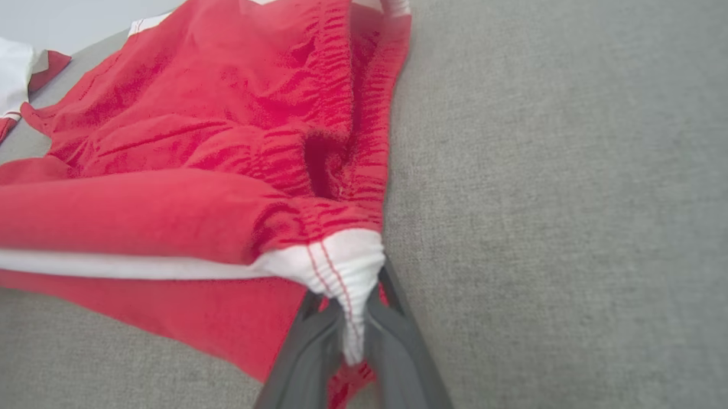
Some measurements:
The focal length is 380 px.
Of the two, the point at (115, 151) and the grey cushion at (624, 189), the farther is the point at (115, 151).
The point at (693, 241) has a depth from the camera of 104 mm.
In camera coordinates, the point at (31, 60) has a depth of 373 mm.
